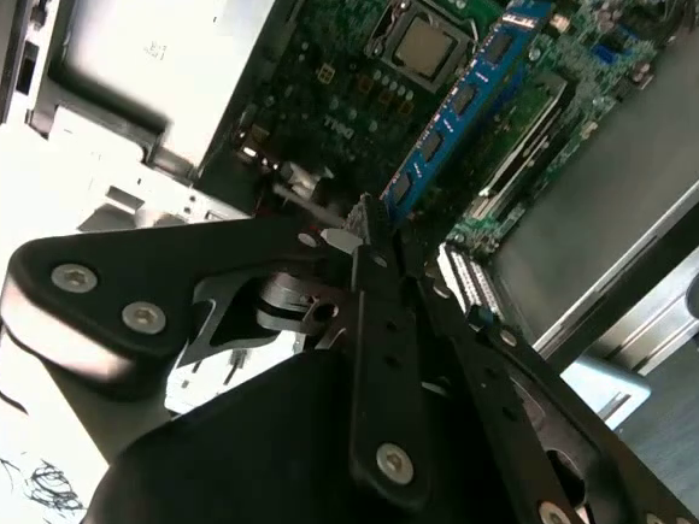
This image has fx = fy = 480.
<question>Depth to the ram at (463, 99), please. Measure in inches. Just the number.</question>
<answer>6.1</answer>
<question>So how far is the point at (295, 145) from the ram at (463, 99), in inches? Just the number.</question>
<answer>8.1</answer>
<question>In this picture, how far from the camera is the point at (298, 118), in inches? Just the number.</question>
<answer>15.0</answer>
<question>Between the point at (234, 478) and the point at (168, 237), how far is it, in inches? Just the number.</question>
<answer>2.0</answer>
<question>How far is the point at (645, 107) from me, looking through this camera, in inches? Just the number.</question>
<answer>13.7</answer>
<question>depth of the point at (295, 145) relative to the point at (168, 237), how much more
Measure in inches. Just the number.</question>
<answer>9.8</answer>
